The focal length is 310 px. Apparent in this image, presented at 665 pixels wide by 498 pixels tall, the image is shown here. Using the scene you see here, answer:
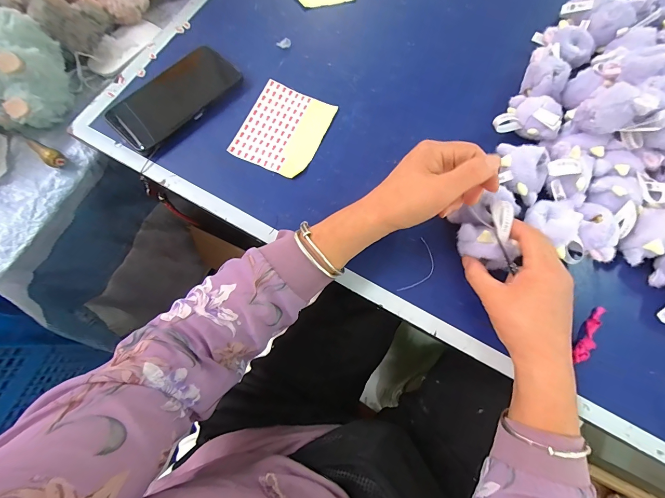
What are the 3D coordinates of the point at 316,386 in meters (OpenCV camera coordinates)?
(-0.021, 0.178, 0.397)

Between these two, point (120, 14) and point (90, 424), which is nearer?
point (90, 424)

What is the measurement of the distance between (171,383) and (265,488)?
0.120 meters

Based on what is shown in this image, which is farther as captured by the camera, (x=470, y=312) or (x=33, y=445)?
(x=470, y=312)

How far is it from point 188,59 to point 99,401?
16.04 inches

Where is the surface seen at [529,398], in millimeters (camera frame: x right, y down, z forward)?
(178, 135, 276)

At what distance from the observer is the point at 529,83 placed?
0.408 meters

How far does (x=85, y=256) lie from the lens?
0.449 metres

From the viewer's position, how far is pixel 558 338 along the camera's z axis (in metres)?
0.268

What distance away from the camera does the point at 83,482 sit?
18.4 centimetres

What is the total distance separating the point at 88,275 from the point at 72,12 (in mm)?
370

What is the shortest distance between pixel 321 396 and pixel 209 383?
0.174m

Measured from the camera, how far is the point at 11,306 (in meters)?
0.392

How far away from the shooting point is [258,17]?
0.441 meters

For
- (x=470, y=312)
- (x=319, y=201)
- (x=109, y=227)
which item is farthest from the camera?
(x=109, y=227)

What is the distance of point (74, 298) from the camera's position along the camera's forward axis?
0.464m

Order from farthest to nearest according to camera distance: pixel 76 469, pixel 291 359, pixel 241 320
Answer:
1. pixel 291 359
2. pixel 241 320
3. pixel 76 469

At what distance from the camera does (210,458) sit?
347 mm

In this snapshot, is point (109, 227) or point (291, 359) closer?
point (291, 359)

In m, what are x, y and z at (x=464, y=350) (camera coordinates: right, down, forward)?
(0.142, 0.109, 0.328)

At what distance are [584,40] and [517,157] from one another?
220mm

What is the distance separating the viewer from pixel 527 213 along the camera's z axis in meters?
0.348

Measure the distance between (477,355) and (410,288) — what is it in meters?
0.096
